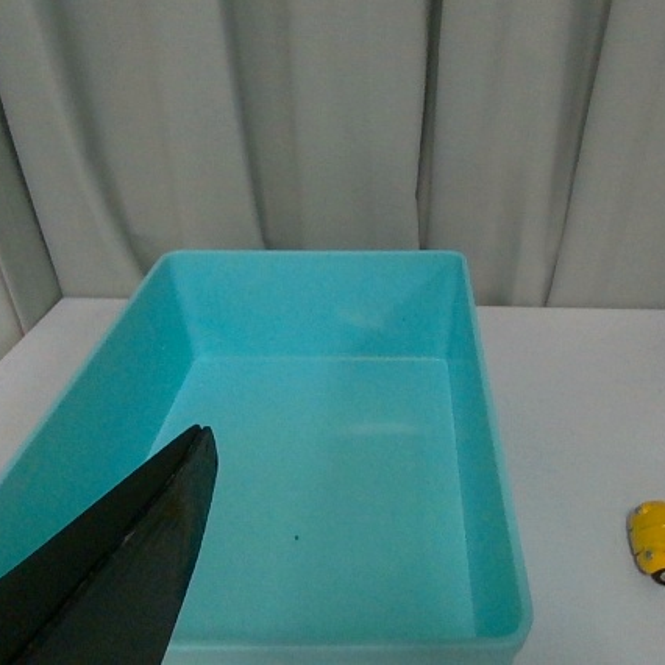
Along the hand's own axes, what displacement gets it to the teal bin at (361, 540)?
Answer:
Left 32 mm, down 244 mm, forward 174 mm
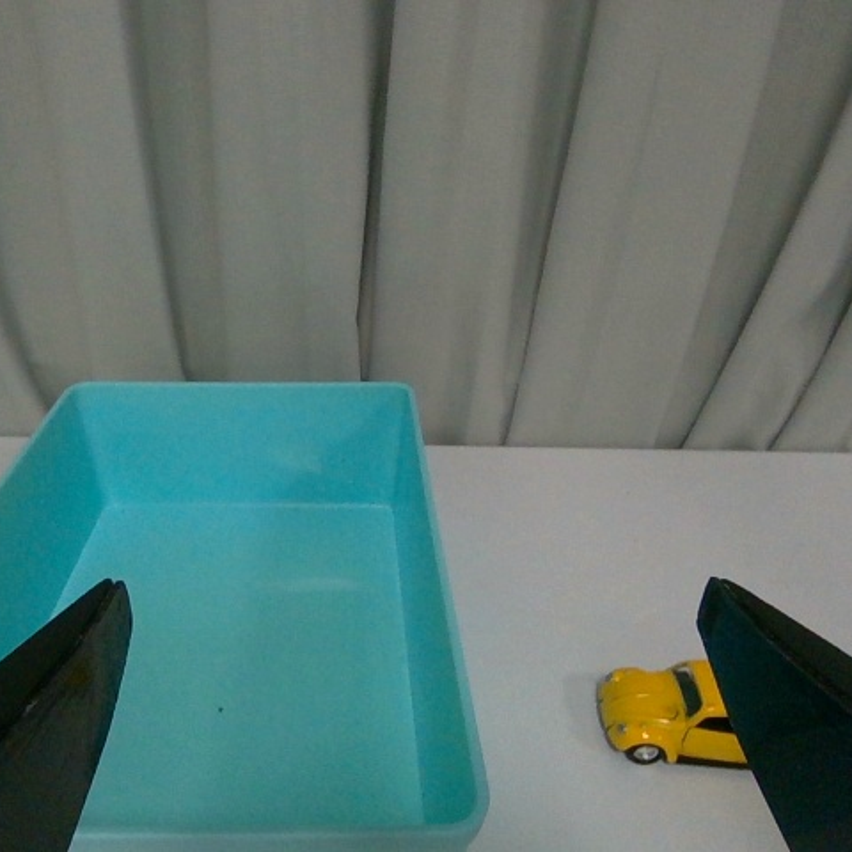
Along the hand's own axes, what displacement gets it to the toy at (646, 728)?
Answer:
Right 142 mm, down 227 mm, forward 149 mm
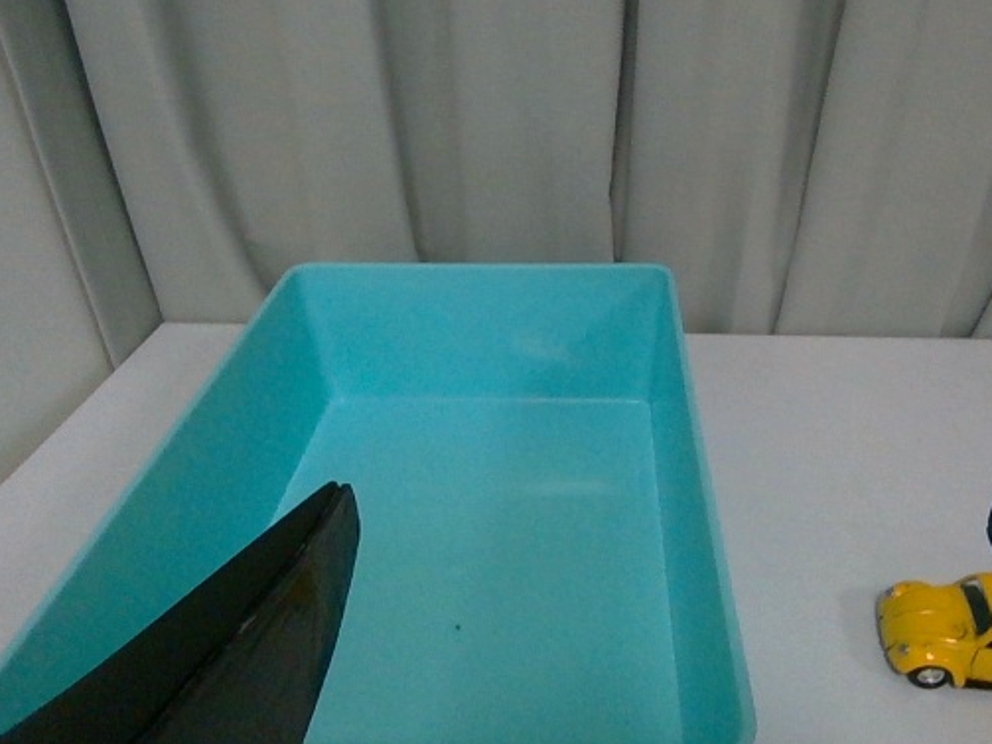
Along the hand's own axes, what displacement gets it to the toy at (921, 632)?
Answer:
Right 139 mm, down 225 mm, forward 156 mm
